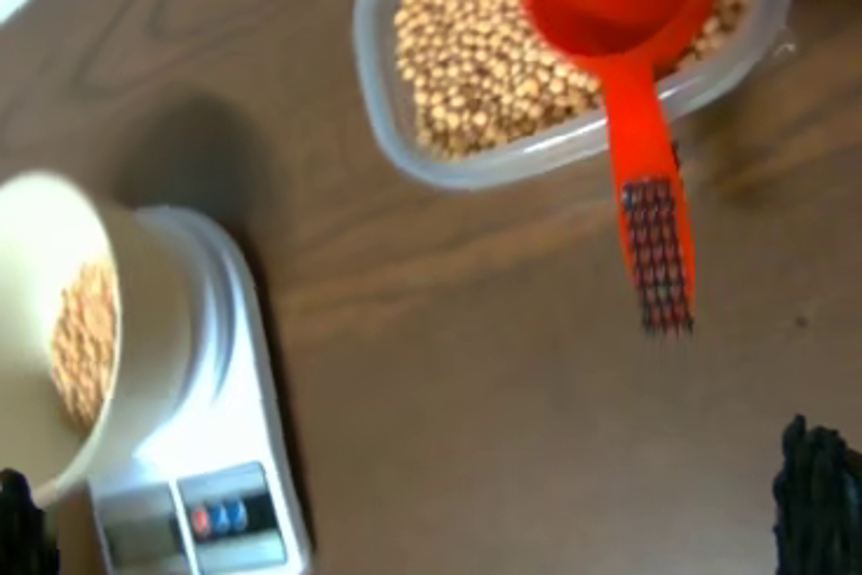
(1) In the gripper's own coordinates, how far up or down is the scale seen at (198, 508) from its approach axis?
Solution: The gripper's vertical error to the scale seen at (198, 508), expressed in its own frame, is 23.0 cm down.
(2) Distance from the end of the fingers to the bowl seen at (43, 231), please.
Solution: The fingertips are 40.3 cm from the bowl seen at (43, 231).
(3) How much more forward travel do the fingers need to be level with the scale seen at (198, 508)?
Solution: Estimated 25.1 cm.
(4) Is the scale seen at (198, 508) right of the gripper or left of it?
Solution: Left.
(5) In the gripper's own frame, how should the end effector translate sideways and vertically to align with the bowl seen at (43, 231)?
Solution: The in-plane displacement from the gripper axis to the bowl seen at (43, 231) amounts to 20.2 cm left and 10.0 cm down.
